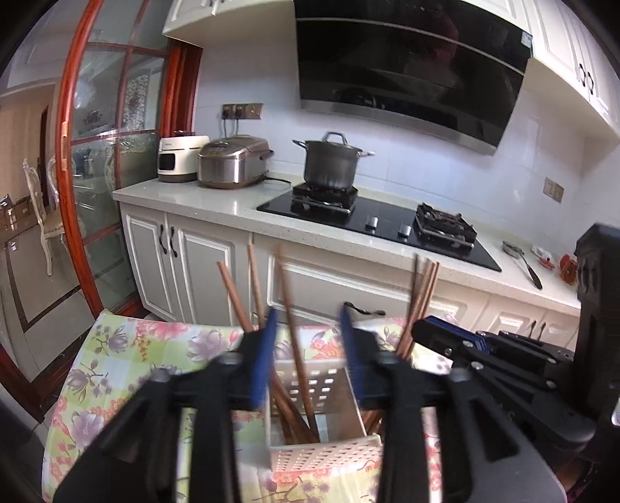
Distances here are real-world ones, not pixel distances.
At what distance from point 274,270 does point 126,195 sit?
2.458 feet

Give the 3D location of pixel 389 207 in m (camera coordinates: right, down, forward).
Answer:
(0.338, -0.197, 0.948)

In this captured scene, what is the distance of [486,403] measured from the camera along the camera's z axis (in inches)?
1.90

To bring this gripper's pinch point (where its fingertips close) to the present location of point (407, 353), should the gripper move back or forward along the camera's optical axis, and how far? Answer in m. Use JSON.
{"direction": "forward", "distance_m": 0.079}

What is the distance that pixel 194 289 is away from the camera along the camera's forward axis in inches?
35.54

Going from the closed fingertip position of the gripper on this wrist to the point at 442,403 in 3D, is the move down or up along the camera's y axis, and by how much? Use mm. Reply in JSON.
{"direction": "down", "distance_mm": 17}

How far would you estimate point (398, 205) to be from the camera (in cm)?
101.9

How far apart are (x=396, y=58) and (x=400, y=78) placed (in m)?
0.088

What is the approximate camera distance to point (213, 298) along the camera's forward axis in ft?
2.895

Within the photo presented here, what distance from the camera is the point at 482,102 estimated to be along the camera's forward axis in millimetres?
604

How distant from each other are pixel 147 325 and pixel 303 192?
0.644 meters

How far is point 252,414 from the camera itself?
26.6 cm

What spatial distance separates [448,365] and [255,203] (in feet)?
2.374

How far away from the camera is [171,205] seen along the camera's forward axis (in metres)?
0.727

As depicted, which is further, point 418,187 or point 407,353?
point 418,187

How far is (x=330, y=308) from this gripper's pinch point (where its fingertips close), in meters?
0.618

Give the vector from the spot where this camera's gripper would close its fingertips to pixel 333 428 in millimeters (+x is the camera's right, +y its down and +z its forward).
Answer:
(29, 168, 93)

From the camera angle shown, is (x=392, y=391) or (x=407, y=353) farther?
(x=407, y=353)

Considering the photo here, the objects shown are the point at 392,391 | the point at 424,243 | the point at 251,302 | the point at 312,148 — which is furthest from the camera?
the point at 251,302

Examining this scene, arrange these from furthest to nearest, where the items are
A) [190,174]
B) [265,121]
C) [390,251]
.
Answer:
[265,121], [190,174], [390,251]

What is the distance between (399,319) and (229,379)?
48.8 centimetres

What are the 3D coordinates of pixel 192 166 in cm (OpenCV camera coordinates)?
(-53.5, -40.8, 95.2)

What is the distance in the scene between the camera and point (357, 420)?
0.539ft

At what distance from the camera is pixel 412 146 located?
948 mm

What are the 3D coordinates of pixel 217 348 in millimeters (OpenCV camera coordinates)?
(-153, 156, 359)

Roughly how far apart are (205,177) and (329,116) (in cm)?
63.2

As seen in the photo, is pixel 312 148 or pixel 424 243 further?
pixel 312 148
